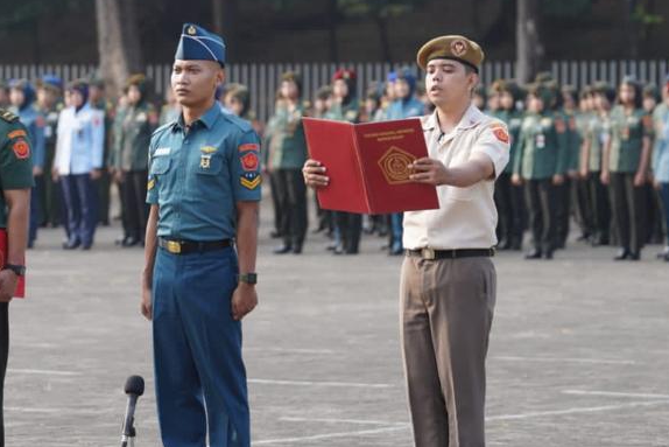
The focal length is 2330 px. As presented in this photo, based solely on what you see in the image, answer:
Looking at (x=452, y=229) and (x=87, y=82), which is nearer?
(x=452, y=229)

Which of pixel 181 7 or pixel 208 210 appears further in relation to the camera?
pixel 181 7

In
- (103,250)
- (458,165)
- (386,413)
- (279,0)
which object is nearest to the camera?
(458,165)

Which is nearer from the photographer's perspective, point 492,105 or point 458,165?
point 458,165

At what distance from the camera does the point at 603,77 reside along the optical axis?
41.3 m

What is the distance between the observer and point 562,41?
58782mm

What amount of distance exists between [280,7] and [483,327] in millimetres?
47808

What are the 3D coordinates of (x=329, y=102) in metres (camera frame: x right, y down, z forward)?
(-0.07, -1.51, 29.07)

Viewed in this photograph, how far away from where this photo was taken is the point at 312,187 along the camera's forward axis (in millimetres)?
9093

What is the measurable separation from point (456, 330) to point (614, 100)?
2079 cm

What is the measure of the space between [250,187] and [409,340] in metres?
0.96

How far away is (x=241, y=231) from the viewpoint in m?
9.47

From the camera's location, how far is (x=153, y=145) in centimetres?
976

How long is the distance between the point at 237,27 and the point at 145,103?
29.0 metres

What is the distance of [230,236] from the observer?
9.51 meters

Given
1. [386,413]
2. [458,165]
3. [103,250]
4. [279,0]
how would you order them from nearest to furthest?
[458,165] → [386,413] → [103,250] → [279,0]

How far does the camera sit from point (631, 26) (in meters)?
53.7

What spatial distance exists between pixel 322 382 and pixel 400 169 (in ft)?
18.6

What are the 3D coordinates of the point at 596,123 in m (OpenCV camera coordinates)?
(3.13, -1.20, 27.88)

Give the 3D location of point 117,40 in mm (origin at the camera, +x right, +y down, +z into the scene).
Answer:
(-4186, -3524, 44718)

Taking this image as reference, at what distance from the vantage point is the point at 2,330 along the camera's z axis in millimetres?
9745

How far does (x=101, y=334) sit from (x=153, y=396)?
3.90 metres

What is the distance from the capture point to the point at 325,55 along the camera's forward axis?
59.9 meters
